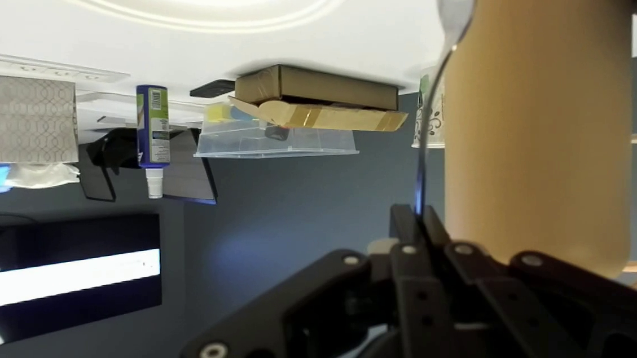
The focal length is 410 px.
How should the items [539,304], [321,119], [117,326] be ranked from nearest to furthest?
[539,304], [321,119], [117,326]

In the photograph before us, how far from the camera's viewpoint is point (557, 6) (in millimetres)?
181

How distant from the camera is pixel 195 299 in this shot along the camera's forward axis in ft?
10.138

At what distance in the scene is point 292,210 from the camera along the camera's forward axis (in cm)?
232.9

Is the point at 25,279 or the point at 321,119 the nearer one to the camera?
the point at 321,119

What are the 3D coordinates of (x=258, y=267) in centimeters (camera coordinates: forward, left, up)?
(257.3, 37.3, -55.0)

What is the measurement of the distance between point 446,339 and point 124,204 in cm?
309.6

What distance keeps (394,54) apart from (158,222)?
2.844 metres

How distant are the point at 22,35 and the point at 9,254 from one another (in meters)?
2.536

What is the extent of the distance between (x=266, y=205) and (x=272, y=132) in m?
1.700

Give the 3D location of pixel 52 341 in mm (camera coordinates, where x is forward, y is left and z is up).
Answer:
(2600, 1636, -1005)

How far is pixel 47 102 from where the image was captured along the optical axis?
66.2 cm

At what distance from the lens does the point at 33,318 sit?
2.527 m

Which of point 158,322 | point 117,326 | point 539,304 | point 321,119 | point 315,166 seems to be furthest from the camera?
point 158,322

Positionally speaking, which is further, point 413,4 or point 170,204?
point 170,204

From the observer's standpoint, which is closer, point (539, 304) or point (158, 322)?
point (539, 304)

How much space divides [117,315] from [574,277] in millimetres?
3217

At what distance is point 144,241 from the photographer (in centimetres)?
296.7

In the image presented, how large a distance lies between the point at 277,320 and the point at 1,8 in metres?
0.430

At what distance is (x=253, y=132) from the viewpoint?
84.4 cm

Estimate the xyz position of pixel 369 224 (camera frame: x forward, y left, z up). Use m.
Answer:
(1.968, -0.243, -0.219)

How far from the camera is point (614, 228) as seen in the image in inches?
7.32

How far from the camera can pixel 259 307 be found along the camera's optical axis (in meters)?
0.100
